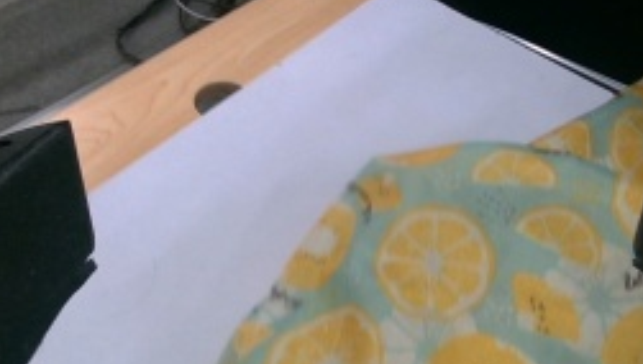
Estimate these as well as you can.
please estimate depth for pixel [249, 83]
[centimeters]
47.1 cm
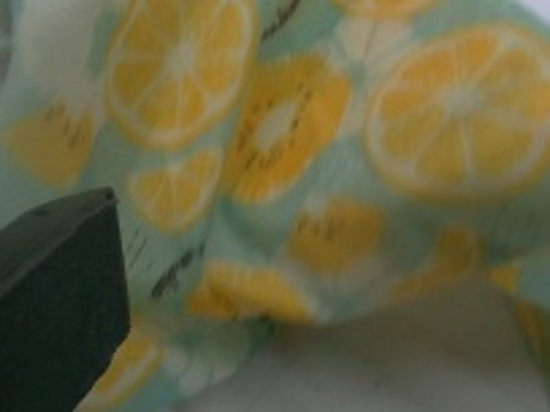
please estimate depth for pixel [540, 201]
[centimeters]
13.3 cm
